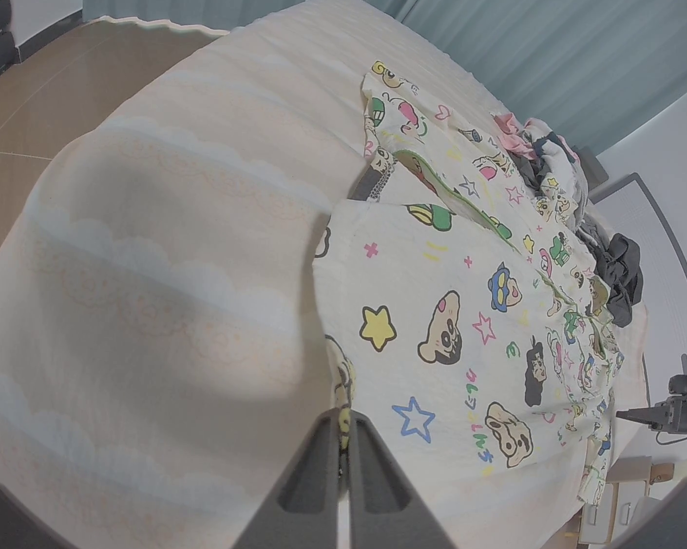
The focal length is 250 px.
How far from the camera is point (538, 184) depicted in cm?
43.5

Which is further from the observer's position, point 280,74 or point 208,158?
point 280,74

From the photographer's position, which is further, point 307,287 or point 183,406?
point 307,287

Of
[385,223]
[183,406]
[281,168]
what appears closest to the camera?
[183,406]

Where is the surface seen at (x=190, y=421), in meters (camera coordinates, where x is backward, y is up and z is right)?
(-0.073, -0.052, -0.055)

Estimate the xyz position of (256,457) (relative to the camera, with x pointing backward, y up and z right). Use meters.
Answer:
(-0.077, -0.068, -0.032)

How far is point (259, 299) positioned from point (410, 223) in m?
0.086

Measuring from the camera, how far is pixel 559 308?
0.786 ft

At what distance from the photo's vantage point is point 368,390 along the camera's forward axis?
0.338 ft

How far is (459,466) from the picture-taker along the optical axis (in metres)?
0.101

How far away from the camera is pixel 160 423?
2.68 inches

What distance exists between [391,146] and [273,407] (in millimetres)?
193

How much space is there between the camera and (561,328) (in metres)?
0.238

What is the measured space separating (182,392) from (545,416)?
23.5cm

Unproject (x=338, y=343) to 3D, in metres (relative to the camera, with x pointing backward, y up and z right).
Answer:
(-0.105, -0.029, -0.002)

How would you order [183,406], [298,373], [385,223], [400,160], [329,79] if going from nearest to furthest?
[183,406] → [298,373] → [385,223] → [400,160] → [329,79]

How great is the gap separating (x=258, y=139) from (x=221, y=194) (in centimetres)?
5.4

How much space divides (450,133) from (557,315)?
0.267m

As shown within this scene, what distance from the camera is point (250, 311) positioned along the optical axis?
0.104 metres

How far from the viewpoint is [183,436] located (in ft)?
0.229

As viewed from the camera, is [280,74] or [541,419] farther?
[280,74]

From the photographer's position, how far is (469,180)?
248 mm

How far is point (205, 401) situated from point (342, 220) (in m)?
0.098
